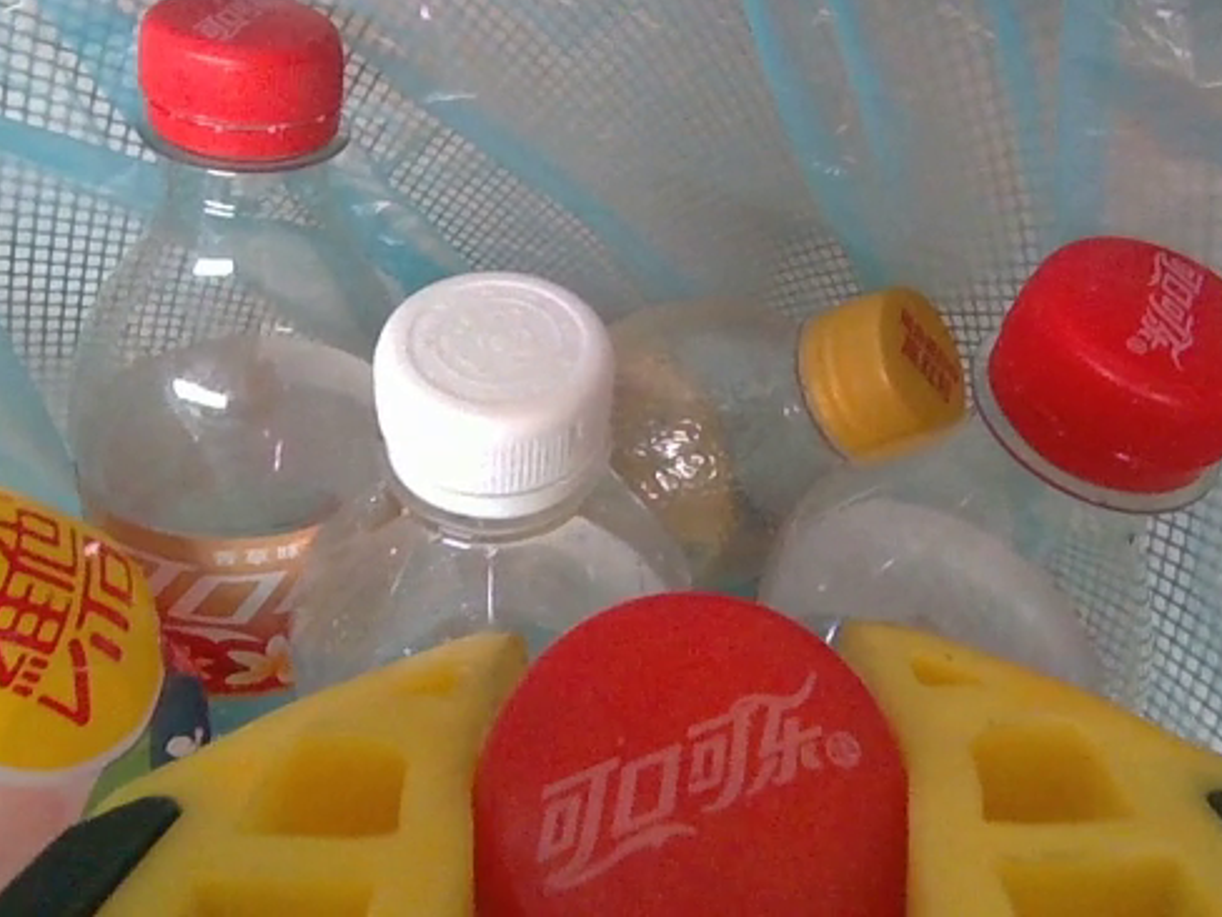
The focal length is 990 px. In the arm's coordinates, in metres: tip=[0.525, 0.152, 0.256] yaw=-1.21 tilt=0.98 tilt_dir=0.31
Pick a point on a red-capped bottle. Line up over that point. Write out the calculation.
Red-capped bottle: at (684, 780)
Going straight down, the gripper lands at: (679, 691)
Offset right in the image ≈ -0.002 m
Offset up in the image ≈ -0.010 m
Image right, in the arm's axes = (cos(yaw), sin(yaw)) = (cos(-1.21), sin(-1.21)) = (0.353, -0.936)
Image up, in the arm's axes = (-sin(yaw), cos(yaw)) = (0.936, 0.353)
Move = offset right × image right + offset up × image up = -0.002 × (0.353, -0.936) + (-0.010) × (0.936, 0.353) = (-0.010, -0.002) m
Target = tip + move = (0.525, 0.152) + (-0.010, -0.002) = (0.515, 0.150) m
Length of the move = √((-0.010)² + (-0.002)²) = 0.010 m
Already lined up (within 0.02 m)? 0.010 < 0.02, so yes
